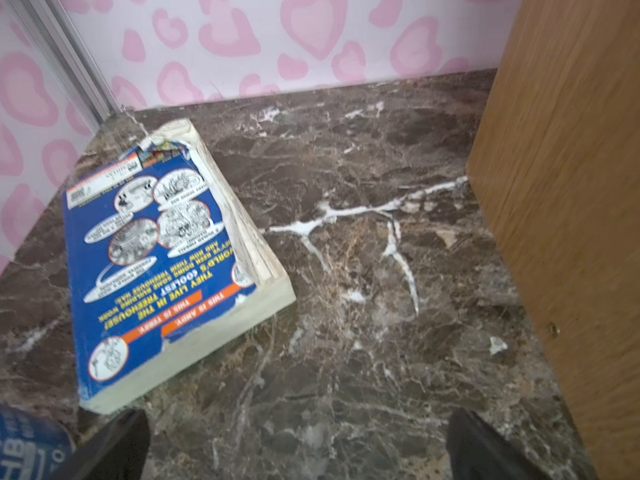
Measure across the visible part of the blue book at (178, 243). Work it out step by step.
Physical size ≈ 12.5 cm
Endpoints: (72, 309), (241, 205)
Size in the image = √((241 − 72)² + (309 − 205)²) = 198 px
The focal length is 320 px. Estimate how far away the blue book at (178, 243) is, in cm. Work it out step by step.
Distance = focal length × physical size / size in the image = 320 × 12.5 / 198 = 20.2 cm
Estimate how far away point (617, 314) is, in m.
0.123
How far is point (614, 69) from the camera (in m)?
0.119
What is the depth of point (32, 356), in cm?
21.7
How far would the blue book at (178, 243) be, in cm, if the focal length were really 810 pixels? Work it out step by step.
Distance = focal length × physical size / size in the image = 810 × 12.5 / 198 = 51.1 cm
